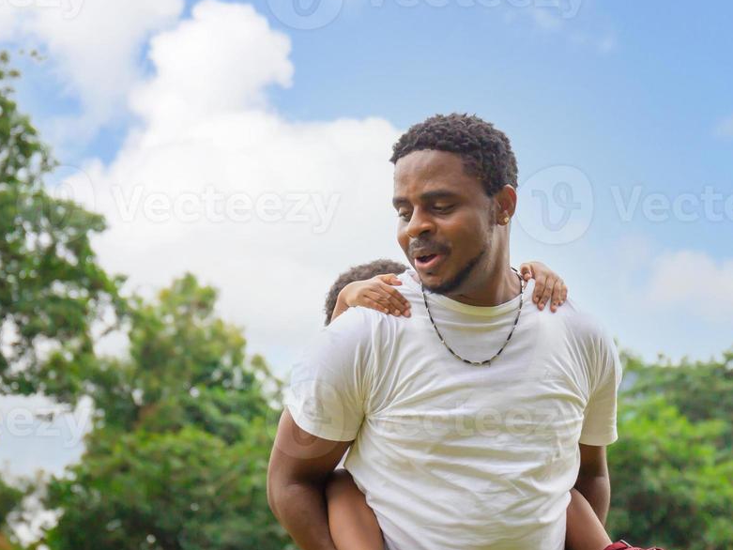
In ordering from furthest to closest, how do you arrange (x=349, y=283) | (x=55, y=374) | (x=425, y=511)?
1. (x=55, y=374)
2. (x=349, y=283)
3. (x=425, y=511)

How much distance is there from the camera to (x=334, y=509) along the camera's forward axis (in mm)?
3039

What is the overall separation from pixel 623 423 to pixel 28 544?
10245mm

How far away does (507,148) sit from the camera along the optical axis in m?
3.28

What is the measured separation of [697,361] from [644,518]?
10.9 meters

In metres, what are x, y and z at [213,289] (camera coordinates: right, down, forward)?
(-3.72, 0.35, 32.41)

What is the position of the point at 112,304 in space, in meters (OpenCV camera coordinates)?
(-4.15, 0.48, 21.75)

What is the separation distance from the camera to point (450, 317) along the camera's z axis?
306cm

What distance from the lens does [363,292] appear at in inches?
124

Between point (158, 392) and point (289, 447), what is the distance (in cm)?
2626

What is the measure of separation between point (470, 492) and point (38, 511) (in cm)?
2146

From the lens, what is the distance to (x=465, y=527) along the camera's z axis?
2.92 m

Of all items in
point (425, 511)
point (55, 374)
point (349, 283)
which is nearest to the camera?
point (425, 511)

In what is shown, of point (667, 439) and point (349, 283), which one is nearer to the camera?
point (349, 283)

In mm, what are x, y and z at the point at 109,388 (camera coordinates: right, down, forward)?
(-5436, 2388, 28256)

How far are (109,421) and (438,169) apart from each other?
85.9 feet

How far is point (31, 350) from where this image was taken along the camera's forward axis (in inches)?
814

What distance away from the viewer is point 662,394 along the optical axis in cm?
2966

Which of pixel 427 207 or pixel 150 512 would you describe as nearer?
pixel 427 207

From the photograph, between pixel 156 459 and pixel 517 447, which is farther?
pixel 156 459

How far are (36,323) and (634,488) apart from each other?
9.47 metres

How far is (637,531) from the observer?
20.5 meters

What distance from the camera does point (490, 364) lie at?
9.91ft
